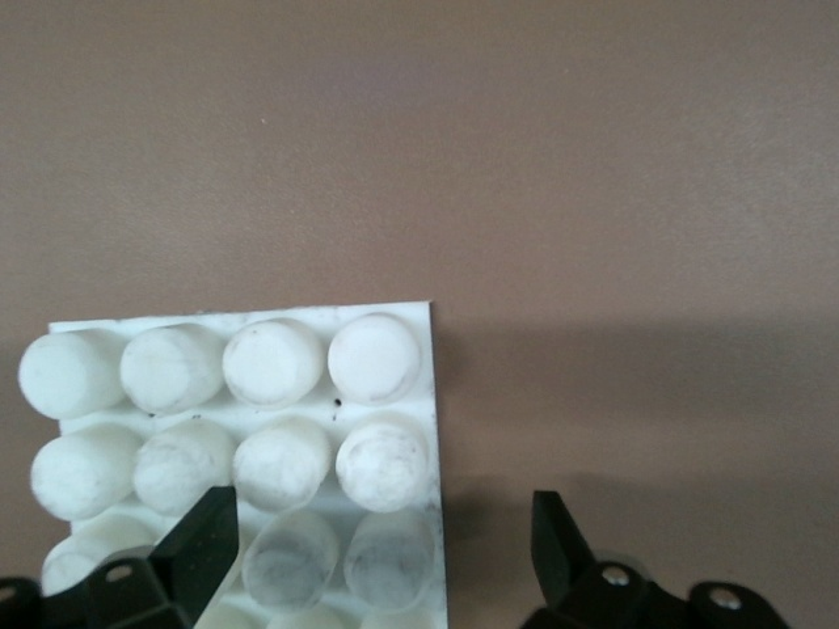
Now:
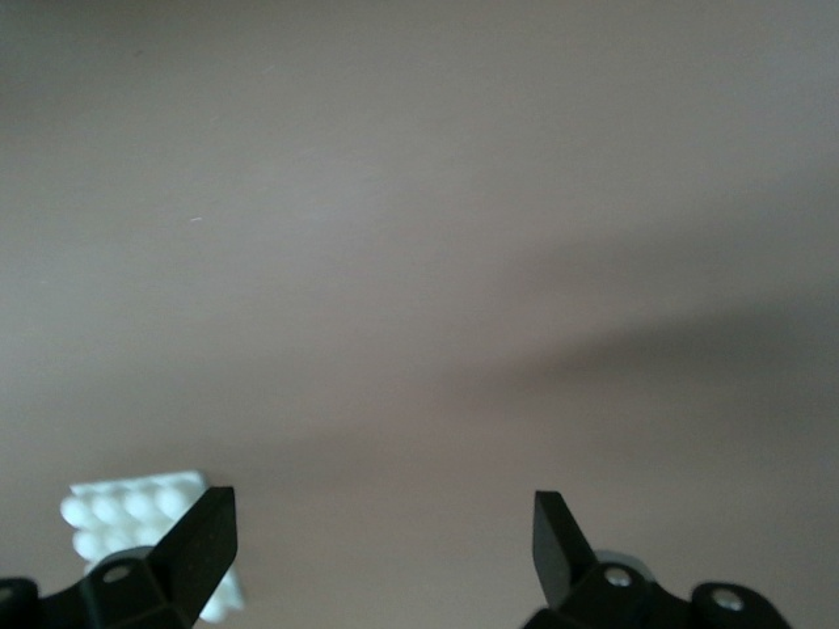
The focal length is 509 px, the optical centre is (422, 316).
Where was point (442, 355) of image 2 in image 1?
out of view
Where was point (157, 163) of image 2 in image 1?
out of view
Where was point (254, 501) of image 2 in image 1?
out of view
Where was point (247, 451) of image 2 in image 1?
out of view
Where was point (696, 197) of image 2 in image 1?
[72, 179]
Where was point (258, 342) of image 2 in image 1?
out of view
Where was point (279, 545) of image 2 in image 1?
out of view
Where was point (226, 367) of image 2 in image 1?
out of view
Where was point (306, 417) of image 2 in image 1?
out of view
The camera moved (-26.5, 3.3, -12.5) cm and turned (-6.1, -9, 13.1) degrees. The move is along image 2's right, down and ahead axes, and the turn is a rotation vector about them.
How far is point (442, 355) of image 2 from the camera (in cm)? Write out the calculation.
In image 1: out of view, so can't triangulate
Estimated depth ≈ 35.5 cm
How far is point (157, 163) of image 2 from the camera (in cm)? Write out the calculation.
In image 1: out of view, so can't triangulate
Estimated depth ≈ 37.0 cm
